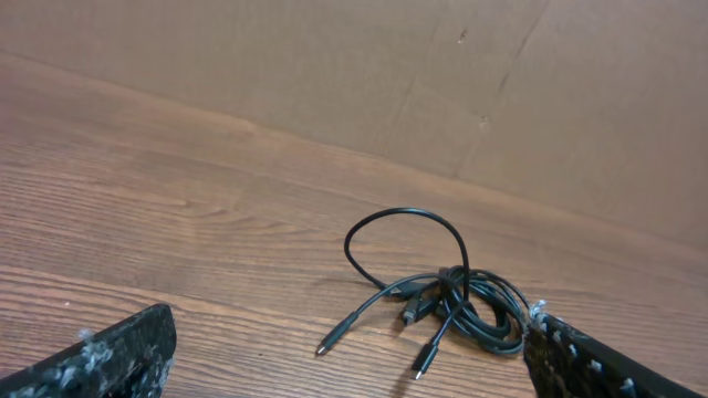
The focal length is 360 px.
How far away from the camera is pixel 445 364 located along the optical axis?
30.2cm

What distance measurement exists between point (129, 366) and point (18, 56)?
0.66 m

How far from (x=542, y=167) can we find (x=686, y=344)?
0.33 metres

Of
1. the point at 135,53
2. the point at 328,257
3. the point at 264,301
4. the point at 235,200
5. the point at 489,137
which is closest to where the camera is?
the point at 264,301

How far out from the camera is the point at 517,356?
1.099 ft

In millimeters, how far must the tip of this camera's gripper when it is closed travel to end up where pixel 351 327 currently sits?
221

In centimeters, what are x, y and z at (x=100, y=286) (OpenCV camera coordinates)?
(-18.7, 6.4, 26.1)

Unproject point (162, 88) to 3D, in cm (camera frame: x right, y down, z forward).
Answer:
(-29.6, -17.0, 54.8)

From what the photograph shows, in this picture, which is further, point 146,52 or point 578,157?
point 578,157

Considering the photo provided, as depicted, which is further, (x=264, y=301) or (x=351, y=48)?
(x=351, y=48)

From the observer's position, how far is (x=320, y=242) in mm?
383

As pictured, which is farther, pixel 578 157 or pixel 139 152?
pixel 578 157

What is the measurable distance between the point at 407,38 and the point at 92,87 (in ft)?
1.52

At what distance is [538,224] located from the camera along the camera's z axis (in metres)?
0.61

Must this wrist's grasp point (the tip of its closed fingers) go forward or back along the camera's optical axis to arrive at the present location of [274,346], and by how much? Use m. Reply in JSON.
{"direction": "forward", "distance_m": 0.171}

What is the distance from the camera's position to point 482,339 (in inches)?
12.58

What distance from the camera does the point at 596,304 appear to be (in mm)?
456

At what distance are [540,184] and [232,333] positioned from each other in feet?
2.04

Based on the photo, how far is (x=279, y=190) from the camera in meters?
0.44

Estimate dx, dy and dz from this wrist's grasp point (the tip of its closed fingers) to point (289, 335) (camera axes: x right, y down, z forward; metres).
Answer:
(-0.050, 0.071, 0.182)

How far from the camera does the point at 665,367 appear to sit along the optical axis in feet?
1.29

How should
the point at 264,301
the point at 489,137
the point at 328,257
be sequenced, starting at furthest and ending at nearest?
the point at 489,137
the point at 328,257
the point at 264,301

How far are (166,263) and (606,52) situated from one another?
0.68 meters

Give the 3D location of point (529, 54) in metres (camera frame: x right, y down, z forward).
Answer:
(0.274, -0.229, 0.562)

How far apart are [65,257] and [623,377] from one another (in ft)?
1.12

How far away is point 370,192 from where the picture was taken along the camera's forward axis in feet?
1.67

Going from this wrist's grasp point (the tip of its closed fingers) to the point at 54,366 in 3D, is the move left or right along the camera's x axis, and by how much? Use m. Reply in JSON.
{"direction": "left", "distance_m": 0.052}
